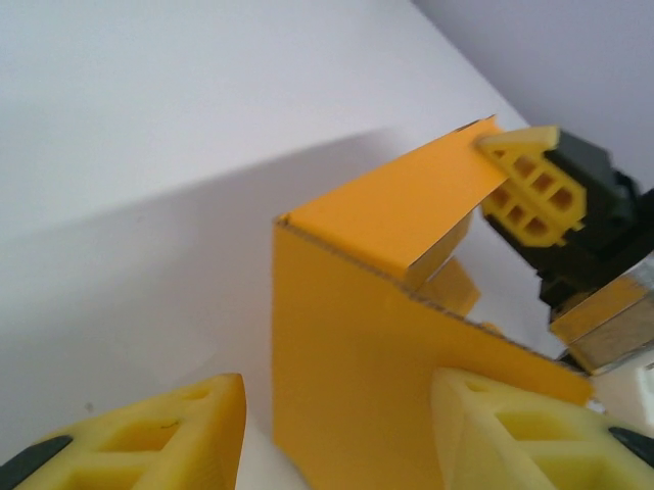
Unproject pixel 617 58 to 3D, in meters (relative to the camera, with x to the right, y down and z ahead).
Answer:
(0.410, -0.260, 0.554)

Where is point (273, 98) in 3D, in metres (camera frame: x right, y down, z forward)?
(-0.040, -0.116, 0.317)

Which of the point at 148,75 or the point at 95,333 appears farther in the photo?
the point at 148,75

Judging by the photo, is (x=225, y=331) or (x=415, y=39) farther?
(x=415, y=39)

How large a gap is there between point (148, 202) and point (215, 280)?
0.176 ft

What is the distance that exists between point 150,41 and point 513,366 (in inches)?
11.95

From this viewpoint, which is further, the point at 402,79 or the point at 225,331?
the point at 402,79

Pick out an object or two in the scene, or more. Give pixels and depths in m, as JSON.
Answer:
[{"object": "box", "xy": [368, 338], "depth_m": 0.106}]

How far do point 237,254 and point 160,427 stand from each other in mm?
149

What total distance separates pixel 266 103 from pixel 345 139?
0.073m

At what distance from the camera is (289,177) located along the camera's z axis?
0.274 meters

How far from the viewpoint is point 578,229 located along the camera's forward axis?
0.184 metres

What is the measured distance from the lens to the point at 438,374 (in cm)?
8.7

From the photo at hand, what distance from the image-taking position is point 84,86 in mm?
226

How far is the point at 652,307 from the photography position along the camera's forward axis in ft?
0.499

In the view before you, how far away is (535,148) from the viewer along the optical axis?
0.578 feet

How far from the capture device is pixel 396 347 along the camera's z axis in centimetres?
10.1

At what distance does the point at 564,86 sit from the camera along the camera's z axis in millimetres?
603
